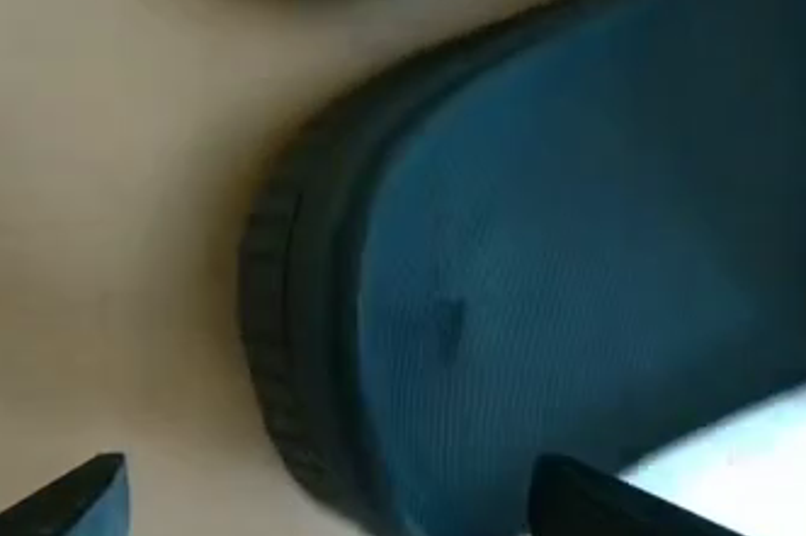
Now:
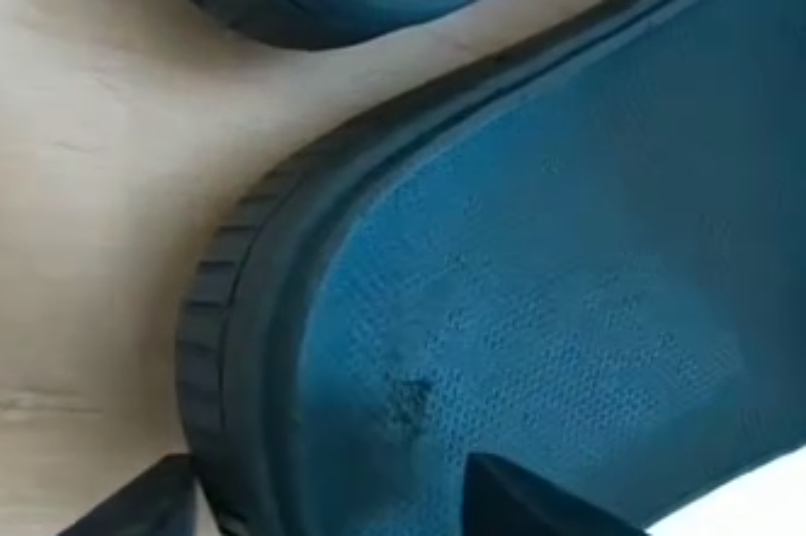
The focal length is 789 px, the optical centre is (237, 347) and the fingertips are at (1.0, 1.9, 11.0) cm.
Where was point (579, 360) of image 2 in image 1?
[600, 300]
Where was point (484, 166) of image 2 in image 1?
[512, 113]
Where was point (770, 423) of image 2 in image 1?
[773, 367]
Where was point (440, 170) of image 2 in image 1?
[474, 114]
